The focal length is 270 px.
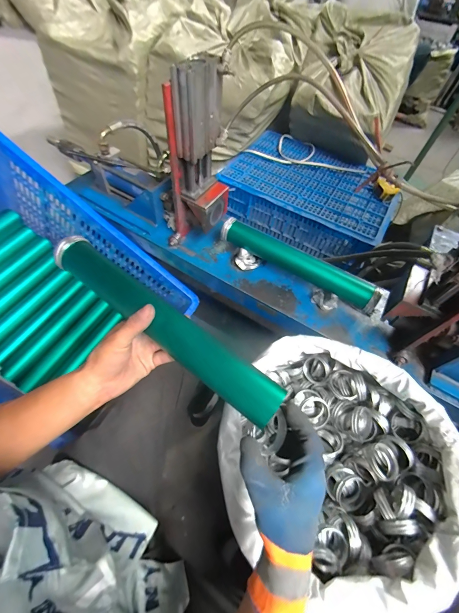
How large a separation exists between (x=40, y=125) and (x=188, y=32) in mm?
1843

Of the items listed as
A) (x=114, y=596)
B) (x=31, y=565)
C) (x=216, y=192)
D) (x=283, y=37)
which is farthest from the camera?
(x=283, y=37)

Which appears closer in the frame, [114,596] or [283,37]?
[114,596]

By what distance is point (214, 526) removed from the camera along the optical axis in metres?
0.750

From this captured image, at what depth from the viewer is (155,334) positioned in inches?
12.96

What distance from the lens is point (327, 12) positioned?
97.8cm

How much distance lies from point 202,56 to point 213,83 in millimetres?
35

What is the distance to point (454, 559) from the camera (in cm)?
35.9

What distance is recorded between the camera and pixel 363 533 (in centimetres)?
44.7

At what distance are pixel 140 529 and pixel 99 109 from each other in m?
1.324

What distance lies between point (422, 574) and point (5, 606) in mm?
461

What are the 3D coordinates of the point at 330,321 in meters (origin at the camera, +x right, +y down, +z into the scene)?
(0.217, 0.032, 0.590)

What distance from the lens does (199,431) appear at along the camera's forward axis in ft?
2.968

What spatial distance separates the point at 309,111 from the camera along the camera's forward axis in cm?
100.0

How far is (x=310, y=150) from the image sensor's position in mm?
1133

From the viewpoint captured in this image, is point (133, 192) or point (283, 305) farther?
point (133, 192)

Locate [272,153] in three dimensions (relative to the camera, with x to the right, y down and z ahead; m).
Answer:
(0.179, -0.642, 1.148)

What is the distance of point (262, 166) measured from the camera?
108.8cm

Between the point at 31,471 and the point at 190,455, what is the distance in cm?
55.8

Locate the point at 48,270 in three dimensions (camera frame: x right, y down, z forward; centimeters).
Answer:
(-58.7, -11.6, 88.8)

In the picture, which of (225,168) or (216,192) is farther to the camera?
(225,168)

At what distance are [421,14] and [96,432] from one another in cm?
298.7

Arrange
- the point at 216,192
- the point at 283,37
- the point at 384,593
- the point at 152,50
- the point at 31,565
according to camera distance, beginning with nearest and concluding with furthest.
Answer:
1. the point at 31,565
2. the point at 384,593
3. the point at 216,192
4. the point at 152,50
5. the point at 283,37
